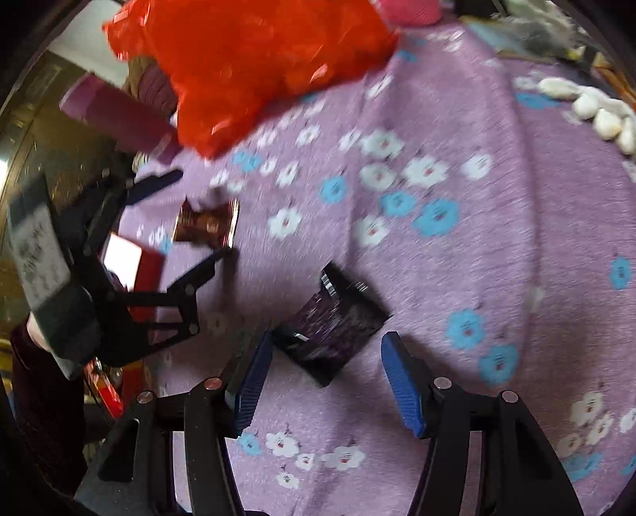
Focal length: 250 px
Along the camera's viewing axis, pixel x=241, y=300 is 17.1 cm out.
Along the camera's viewing axis, the dark purple snack packet at pixel x=329, y=322 is 12.6 cm out.
Along the camera's viewing axis, pixel x=493, y=403 is 6.2 cm out.
Along the camera's viewing axis, pixel x=286, y=162 is 17.6 cm out.
